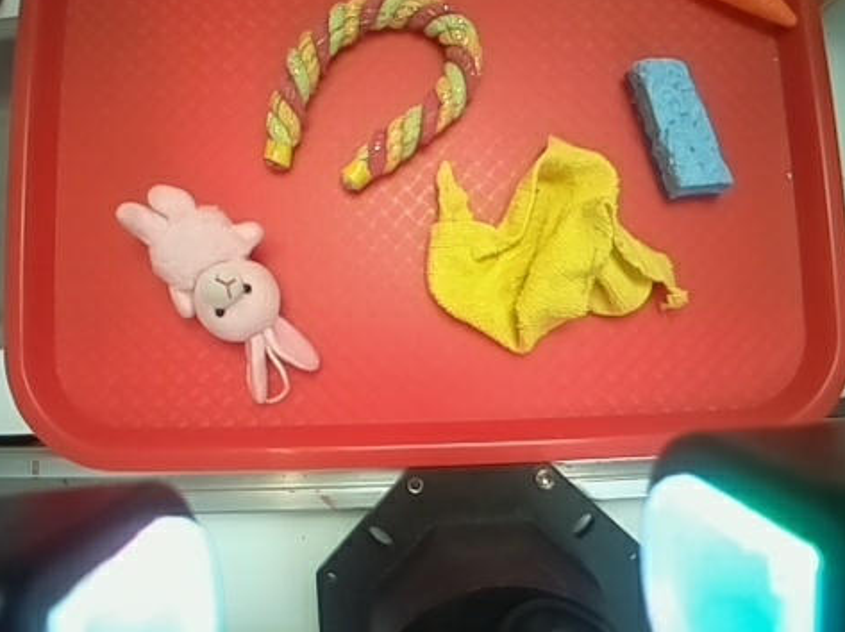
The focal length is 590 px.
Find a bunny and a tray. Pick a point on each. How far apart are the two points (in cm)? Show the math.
Bunny: pixel (217, 284), depth ≈ 24.9 cm
Tray: pixel (56, 143), depth ≈ 28.4 cm
Gap across the image ≈ 12.1 cm
Depth gap = 28.4 - 24.9 = 3.5 cm
Total distance = √(gap across the image² + depth gap²) = √(12.1² + 3.5²) = 12.6 cm
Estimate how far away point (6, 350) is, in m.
0.265
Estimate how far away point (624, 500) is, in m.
0.280
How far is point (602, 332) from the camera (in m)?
0.283
